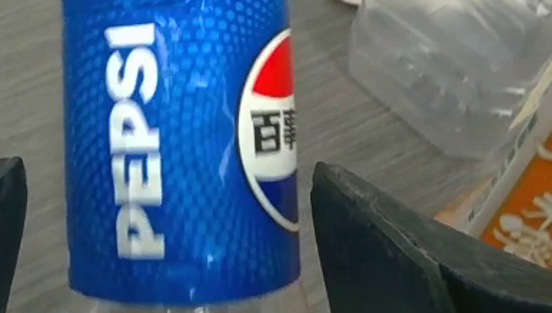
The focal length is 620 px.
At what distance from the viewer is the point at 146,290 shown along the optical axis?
0.115 m

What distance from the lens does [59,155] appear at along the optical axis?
0.252m

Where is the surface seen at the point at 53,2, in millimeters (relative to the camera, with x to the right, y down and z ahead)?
(-116, -81, 305)

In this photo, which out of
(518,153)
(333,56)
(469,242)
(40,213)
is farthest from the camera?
(333,56)

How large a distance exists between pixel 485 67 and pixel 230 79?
0.142 meters

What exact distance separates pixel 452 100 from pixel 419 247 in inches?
6.42

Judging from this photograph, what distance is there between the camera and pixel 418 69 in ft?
0.834

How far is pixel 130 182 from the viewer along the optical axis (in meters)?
0.115

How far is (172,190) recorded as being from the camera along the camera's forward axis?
115mm

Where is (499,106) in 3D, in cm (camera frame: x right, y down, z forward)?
(8.1, -1.9, 24.3)

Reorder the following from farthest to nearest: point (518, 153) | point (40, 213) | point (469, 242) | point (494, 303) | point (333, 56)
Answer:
1. point (333, 56)
2. point (40, 213)
3. point (518, 153)
4. point (469, 242)
5. point (494, 303)

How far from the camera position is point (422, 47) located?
24.6 centimetres

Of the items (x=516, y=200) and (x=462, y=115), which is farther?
(x=462, y=115)

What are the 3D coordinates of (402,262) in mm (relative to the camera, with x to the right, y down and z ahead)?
(19, 16, 100)

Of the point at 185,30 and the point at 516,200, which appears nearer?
the point at 185,30

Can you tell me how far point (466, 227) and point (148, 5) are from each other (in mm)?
99

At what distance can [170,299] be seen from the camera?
11.5 cm

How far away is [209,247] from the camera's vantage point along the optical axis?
116 mm

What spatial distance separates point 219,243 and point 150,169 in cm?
1.9

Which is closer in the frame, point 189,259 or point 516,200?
point 189,259

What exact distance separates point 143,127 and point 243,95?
0.020 metres

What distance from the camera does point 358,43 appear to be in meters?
0.274
